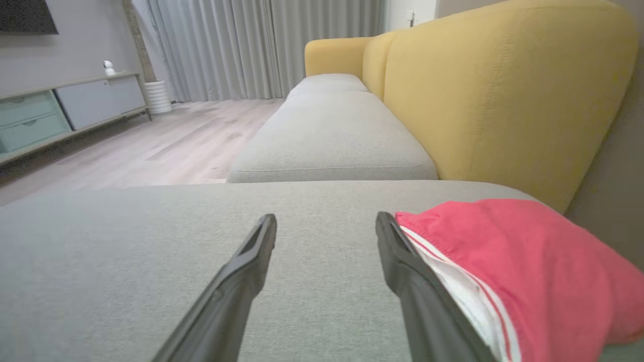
The distance from the camera to the backrest at x=493, y=90 is 47.9 cm.
The garment at x=528, y=272 has a depth from the camera of 20.7 cm.
The distance from the camera to the seat at x=126, y=251 is 30.1 cm.
Of point x=483, y=126 and point x=574, y=250, the one farther from the camera is point x=483, y=126.
